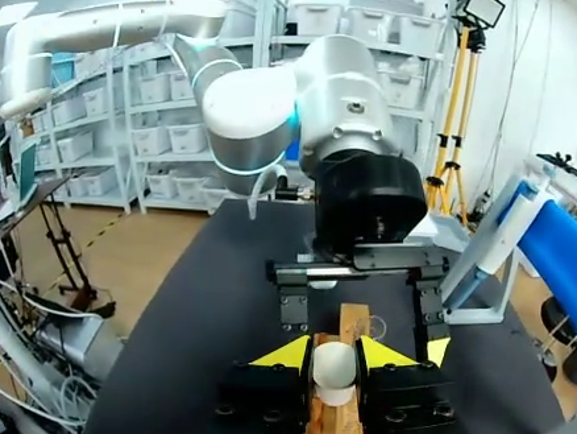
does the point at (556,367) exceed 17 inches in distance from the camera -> Yes.
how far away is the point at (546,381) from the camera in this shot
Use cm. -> Approximately 23.4 centimeters.
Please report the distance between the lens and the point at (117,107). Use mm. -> Approximately 2148 millimeters.
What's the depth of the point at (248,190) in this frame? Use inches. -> Approximately 14.7 inches.
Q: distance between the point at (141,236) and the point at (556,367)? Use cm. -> Approximately 296.9 centimeters.
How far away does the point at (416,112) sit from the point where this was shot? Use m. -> Approximately 1.539 meters.
